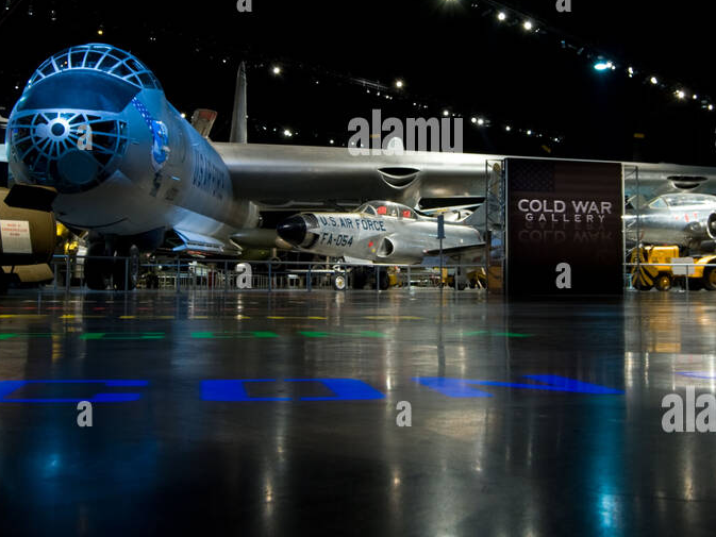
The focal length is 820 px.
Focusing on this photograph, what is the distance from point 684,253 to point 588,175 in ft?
40.9

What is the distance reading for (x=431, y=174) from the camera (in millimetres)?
23603

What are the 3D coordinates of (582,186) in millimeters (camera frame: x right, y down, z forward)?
(5207, -1895, 18553)

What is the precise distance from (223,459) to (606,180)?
17.6m

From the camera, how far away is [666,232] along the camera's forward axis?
27.5 metres

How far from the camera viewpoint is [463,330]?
8.96 metres

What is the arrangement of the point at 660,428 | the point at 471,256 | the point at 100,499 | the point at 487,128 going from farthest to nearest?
the point at 487,128 → the point at 471,256 → the point at 660,428 → the point at 100,499

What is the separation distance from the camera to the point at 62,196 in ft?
46.6

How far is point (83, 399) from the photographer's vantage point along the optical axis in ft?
13.1

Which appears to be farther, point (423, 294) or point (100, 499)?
point (423, 294)

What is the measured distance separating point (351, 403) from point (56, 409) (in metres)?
1.27

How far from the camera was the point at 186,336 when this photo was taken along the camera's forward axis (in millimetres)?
8076

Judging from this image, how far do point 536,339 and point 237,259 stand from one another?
20.0 metres

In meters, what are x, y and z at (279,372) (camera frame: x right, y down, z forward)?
(-0.48, 0.63, 5.15)

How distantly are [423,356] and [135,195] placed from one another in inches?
382

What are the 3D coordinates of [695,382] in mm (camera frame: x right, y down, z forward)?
(1848, 621, 4448)

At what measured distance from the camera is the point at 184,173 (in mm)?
16096

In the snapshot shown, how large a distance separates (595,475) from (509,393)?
1.76m

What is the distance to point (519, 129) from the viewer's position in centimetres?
4890

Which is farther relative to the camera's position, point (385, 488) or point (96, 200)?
point (96, 200)

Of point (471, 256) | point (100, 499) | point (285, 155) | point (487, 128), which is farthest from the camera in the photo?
point (487, 128)

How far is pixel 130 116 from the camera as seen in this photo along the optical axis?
14.0m

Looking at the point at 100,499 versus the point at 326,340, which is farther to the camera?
the point at 326,340
